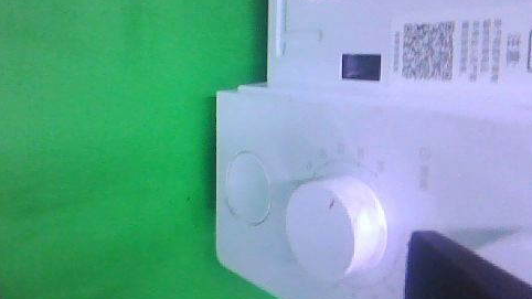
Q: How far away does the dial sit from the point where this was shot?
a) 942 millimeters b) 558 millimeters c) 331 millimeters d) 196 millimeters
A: d
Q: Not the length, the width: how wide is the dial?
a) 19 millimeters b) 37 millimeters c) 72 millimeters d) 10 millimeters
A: b
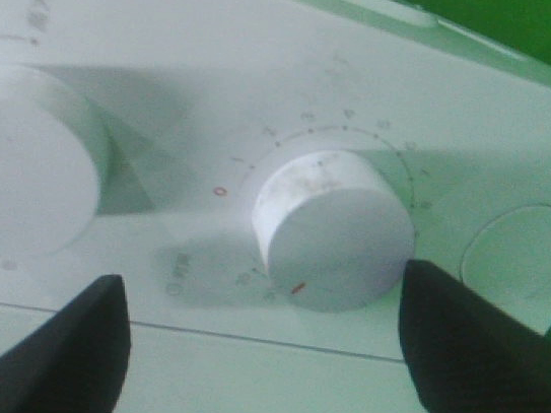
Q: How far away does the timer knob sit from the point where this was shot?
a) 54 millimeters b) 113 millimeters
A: b
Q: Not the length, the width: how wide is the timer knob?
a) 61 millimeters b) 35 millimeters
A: b
